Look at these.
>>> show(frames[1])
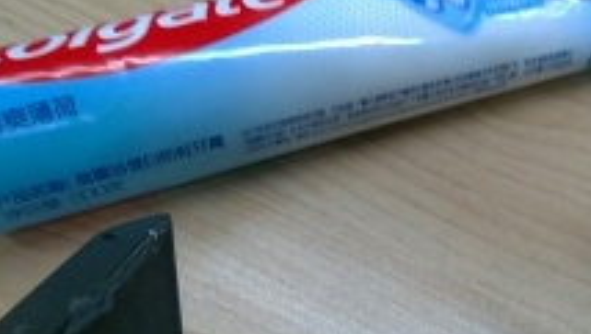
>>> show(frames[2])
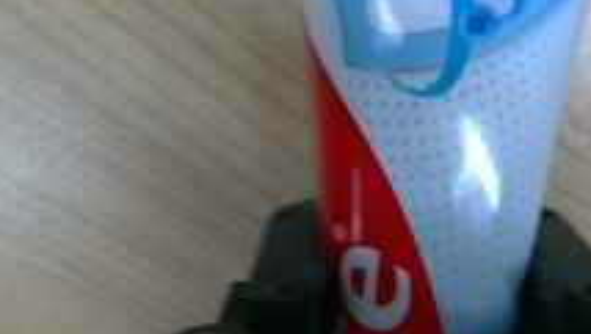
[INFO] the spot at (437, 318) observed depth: 73 millimetres
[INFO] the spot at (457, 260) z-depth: 72 millimetres
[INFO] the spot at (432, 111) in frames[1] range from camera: 156 millimetres
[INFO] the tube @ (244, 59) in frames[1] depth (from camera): 130 millimetres
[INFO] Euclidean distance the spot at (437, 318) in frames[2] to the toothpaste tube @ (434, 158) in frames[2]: 21 millimetres
